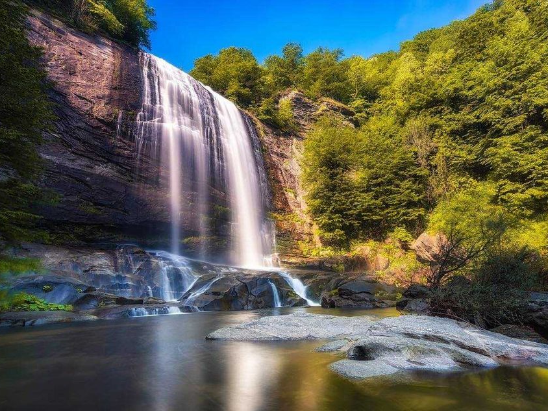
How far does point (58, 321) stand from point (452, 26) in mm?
50581

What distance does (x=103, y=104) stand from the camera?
1700 centimetres

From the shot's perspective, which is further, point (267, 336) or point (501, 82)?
point (501, 82)

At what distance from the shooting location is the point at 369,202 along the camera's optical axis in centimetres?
2263

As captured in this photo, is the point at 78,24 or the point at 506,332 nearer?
the point at 506,332

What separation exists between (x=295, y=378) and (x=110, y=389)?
2.32 meters

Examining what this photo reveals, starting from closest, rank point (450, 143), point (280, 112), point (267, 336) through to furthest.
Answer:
point (267, 336) < point (450, 143) < point (280, 112)

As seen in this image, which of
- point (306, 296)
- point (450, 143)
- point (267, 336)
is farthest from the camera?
point (450, 143)

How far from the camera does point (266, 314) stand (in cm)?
1064

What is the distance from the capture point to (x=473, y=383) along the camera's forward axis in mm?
3538

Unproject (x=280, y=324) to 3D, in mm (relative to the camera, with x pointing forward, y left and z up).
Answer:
(6958, -163, -2839)

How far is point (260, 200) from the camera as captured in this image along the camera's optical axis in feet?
77.0

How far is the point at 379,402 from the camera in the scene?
9.99ft

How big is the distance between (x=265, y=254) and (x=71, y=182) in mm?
12924

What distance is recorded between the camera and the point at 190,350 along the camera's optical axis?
18.4 ft

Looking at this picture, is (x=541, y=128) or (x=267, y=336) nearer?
(x=267, y=336)

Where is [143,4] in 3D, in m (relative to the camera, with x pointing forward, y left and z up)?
(23.49, 10.52, 16.21)

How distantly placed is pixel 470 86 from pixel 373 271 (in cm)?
1694

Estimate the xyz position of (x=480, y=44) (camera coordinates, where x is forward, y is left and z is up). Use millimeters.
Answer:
(26647, -18808, 14690)

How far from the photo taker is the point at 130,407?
3085mm

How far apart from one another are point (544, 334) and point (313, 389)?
6.48 metres

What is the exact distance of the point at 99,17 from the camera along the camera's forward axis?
1988 centimetres

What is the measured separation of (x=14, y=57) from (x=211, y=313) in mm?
9405
